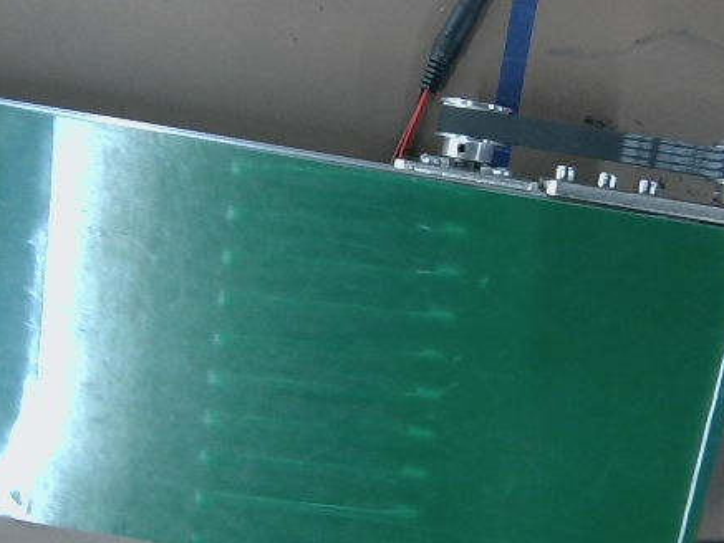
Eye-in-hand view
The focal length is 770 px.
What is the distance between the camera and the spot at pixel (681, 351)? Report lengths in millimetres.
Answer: 257 mm.
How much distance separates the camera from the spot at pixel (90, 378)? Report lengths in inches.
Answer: 10.9 in.
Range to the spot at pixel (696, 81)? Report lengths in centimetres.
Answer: 31.0 cm.
